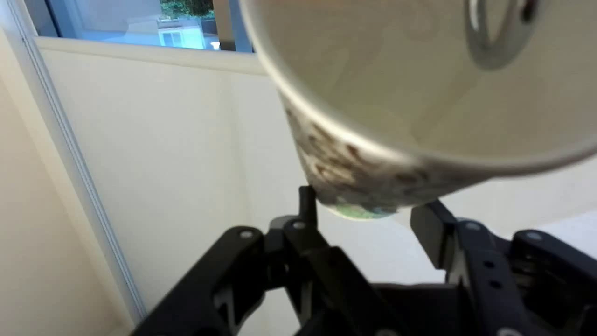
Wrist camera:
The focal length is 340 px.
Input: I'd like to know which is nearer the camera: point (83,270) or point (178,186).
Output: point (178,186)
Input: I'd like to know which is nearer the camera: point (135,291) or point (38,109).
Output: point (38,109)
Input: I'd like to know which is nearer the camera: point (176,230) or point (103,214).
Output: point (176,230)
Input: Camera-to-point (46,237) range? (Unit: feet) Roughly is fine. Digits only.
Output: 4
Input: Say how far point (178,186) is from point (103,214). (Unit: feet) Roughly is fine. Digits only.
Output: 2
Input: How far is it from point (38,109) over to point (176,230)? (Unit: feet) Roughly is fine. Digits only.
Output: 2
